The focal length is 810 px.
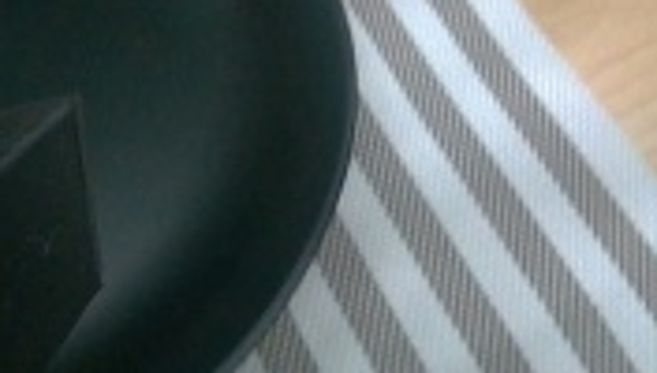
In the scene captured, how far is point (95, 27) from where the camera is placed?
238 millimetres

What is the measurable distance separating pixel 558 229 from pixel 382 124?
5.6 cm

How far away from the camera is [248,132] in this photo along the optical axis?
0.705ft

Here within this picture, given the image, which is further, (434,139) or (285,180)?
(434,139)

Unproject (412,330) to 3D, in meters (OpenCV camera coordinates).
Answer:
(0.021, 0.035, 0.202)

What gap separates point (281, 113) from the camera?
21.2cm

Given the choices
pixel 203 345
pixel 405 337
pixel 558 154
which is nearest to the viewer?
pixel 203 345

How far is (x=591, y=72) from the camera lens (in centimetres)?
23.5

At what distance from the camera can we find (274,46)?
0.222m

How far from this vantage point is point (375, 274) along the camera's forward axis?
20.9cm

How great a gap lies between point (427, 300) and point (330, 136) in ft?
0.157

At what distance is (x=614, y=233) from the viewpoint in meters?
0.211

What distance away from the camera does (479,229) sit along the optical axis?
21.4cm

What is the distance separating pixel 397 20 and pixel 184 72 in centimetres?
6.6

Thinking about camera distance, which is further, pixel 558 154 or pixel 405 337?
pixel 558 154

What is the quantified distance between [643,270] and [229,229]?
0.106m

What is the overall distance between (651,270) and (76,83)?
16.3 cm

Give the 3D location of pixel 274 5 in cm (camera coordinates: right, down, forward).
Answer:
(-1.5, -5.1, 22.6)

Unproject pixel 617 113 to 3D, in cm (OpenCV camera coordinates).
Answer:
(8.4, -2.1, 22.9)

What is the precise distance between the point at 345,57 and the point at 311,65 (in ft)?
0.035

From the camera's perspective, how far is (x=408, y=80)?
0.235m

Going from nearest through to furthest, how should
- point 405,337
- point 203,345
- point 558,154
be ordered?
point 203,345, point 405,337, point 558,154

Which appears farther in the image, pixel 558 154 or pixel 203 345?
pixel 558 154
